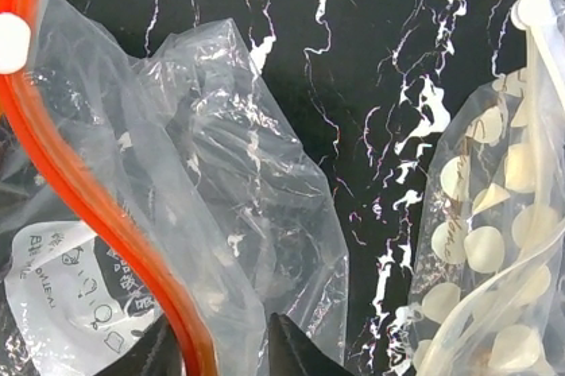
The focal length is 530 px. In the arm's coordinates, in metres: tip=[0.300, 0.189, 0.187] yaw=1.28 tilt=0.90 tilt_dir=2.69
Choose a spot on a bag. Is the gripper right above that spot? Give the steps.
Bag: pixel (531, 298)
Going straight down, the gripper lands at: (171, 295)
Gap right in the picture: about 0.192 m
Gap up in the picture: about -0.001 m
Picture right, in the arm's axes = (cos(yaw), sin(yaw)) = (cos(1.28), sin(1.28)) = (0.287, 0.958)
Picture up, in the arm's axes = (-sin(yaw), cos(yaw)) = (-0.958, 0.287)
Move = gap right * picture right + gap up * picture up = 0.192 * (0.287, 0.958) + (-0.001) * (-0.958, 0.287) = (0.056, 0.184) m
Target = tip + move = (0.300, 0.189) + (0.056, 0.184) = (0.356, 0.373) m
Distance to move = sqrt(0.056^2 + 0.184^2) = 0.192 m
Lined up (within 0.02 m)? 0.192 >= 0.02, so no
